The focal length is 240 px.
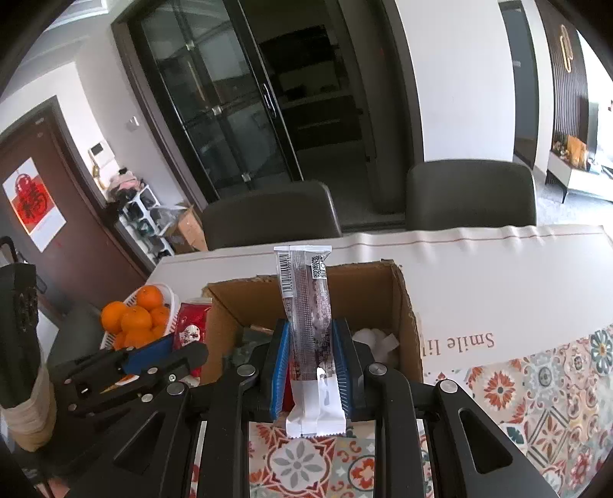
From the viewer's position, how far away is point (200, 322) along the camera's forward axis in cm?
15.9

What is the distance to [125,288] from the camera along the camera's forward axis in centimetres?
162.7

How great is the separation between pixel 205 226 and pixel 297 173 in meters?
0.94

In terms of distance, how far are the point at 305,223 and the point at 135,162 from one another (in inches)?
66.96

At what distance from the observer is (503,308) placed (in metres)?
0.29

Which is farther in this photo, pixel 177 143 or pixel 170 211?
pixel 170 211

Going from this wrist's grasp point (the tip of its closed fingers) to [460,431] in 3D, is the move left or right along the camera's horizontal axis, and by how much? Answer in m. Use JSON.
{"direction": "right", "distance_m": 0.041}

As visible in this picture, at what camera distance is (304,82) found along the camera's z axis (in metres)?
2.48

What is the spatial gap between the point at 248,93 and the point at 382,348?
138.6cm

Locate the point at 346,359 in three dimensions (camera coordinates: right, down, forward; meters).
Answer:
(0.014, 0.037, 0.085)

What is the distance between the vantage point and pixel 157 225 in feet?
4.99

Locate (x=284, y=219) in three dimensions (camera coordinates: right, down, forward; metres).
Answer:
(-0.058, -0.102, 0.539)

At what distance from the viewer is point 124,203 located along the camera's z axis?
1283mm

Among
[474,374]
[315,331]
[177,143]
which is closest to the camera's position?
[315,331]

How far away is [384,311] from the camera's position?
0.958 feet

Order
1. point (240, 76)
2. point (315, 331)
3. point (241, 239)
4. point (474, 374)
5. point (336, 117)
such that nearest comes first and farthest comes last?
point (315, 331) < point (474, 374) < point (241, 239) < point (240, 76) < point (336, 117)

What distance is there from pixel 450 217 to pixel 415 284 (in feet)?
0.69

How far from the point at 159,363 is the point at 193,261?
56.5cm

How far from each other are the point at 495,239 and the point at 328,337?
472 mm

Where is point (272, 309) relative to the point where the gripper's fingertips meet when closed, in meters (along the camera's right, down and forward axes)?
(-0.050, 0.025, 0.179)

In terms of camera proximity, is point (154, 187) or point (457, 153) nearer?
point (457, 153)

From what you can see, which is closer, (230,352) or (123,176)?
(230,352)

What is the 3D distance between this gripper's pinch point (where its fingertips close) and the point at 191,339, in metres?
0.09

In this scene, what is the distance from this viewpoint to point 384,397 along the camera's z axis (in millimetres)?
62

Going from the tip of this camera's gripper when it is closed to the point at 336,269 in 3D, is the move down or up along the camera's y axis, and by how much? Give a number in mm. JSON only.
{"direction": "up", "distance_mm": 30}

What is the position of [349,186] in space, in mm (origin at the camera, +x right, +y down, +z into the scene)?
(365, -712, 2083)

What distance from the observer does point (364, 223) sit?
166.5 centimetres
